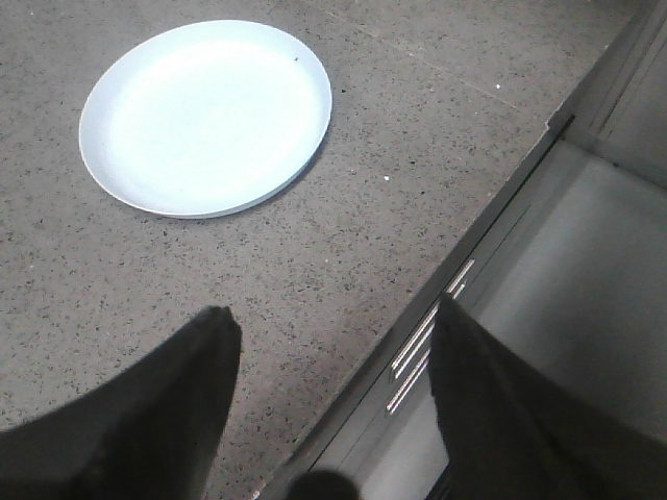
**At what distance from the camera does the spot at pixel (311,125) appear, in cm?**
It's about 37 cm away.

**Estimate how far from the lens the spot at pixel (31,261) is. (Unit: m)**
Roughly 0.34 m from the viewpoint.

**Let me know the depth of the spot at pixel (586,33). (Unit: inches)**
It's about 16 in away.

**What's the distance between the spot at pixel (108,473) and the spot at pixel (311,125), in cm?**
Close to 32 cm.

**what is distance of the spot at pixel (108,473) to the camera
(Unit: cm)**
Roughly 7 cm.

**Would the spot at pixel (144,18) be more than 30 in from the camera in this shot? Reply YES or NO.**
NO

